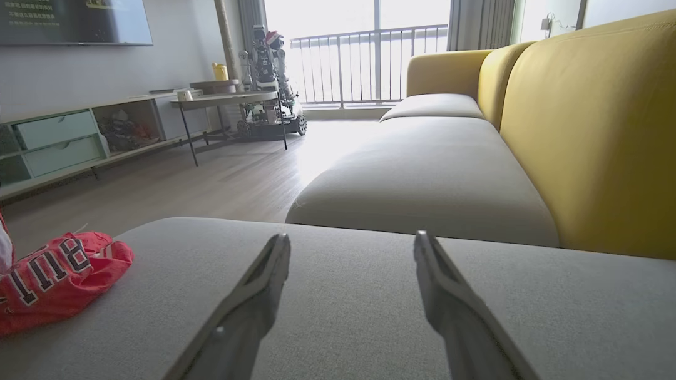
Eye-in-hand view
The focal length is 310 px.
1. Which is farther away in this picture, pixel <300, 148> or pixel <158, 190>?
pixel <300, 148>
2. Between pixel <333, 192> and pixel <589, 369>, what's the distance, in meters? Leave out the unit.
0.524
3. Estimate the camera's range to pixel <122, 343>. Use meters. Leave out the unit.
0.297
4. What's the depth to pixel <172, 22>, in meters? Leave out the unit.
2.489
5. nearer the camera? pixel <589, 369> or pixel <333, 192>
pixel <589, 369>
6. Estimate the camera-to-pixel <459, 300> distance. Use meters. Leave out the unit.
0.076
